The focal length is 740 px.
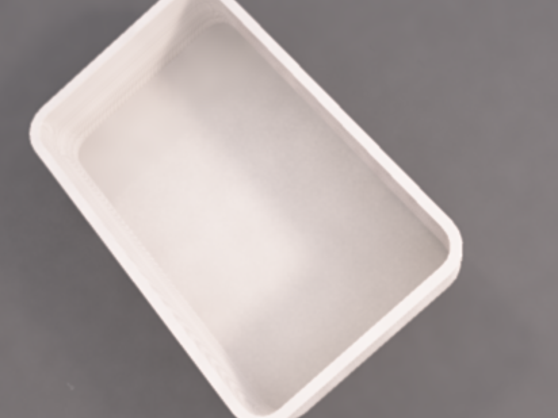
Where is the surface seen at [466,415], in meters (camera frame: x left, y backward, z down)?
(-0.081, -0.328, 0.090)

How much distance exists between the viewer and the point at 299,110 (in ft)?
1.21

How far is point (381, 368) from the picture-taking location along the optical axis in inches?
13.35

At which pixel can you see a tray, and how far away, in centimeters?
[244,203], 36.6 centimeters

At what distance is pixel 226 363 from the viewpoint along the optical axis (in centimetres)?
33.7

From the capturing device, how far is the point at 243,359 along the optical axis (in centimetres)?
35.0

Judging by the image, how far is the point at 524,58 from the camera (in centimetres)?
35.4

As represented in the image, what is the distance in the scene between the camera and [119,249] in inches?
12.99

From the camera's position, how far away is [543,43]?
1.159 ft

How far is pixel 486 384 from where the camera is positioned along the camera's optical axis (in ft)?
1.08
